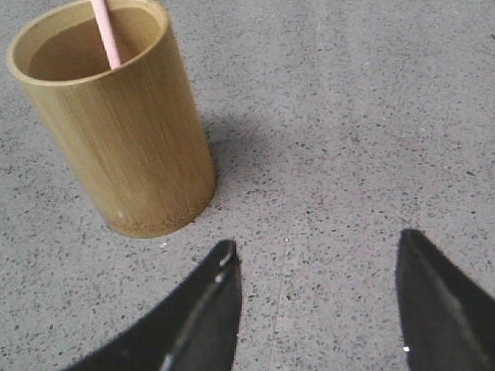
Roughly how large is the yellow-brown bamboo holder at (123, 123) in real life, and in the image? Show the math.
True size: about 14.6 cm
Edges: (66, 5), (196, 215)
Size in pixels = sqrt((196 - 66)^2 + (215 - 5)^2) = 247 px
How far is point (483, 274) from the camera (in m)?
0.288
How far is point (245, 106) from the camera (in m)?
0.404
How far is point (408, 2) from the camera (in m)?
0.507
